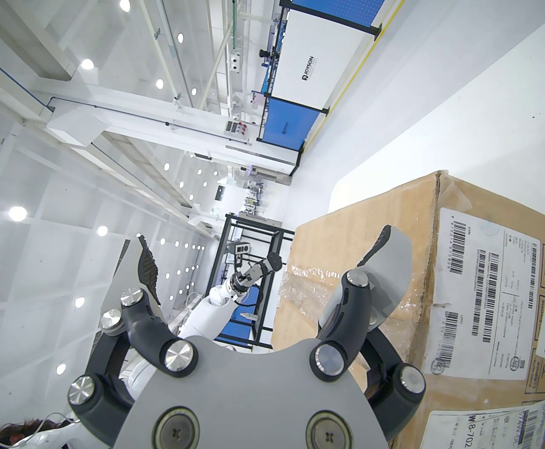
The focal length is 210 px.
I want the one farther from the camera, the surface at (454,49) or the surface at (342,106). The surface at (342,106) is farther.
What distance separates the surface at (377,38) from the camera? That's 2.08 metres.
distance the surface at (315,197) and the surface at (377,38) ~2.06 metres
Find which of the surface at (144,101) and the surface at (315,197) lies farther from the camera. I think the surface at (144,101).
Say the depth of the surface at (337,203). Around 0.65 metres.
